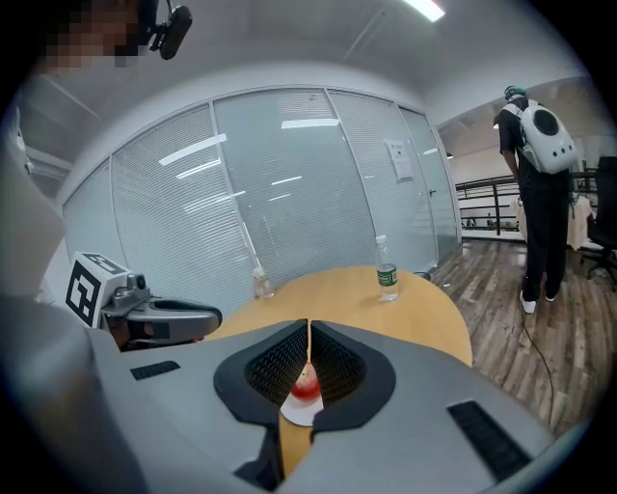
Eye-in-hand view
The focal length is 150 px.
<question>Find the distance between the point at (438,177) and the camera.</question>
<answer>From the viewpoint of this photo, the point at (438,177) is 1.65 meters away.</answer>
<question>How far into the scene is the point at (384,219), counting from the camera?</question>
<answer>The depth of the point at (384,219) is 1.32 meters.</answer>
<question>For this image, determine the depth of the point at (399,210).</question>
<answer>The camera depth at the point at (399,210) is 1.39 meters.</answer>
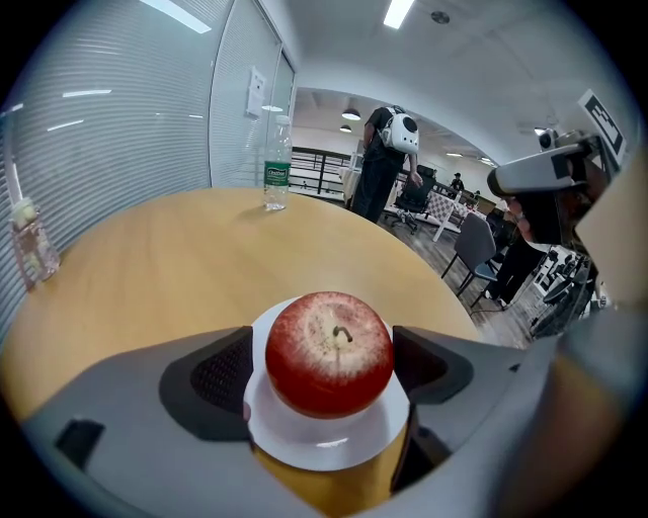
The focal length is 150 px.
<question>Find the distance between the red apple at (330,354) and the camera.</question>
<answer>From the viewpoint of this photo, the red apple at (330,354) is 0.07 meters away.</answer>
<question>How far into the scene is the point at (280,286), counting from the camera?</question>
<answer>The depth of the point at (280,286) is 0.19 meters.</answer>
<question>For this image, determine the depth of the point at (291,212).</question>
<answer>The camera depth at the point at (291,212) is 0.38 meters.</answer>
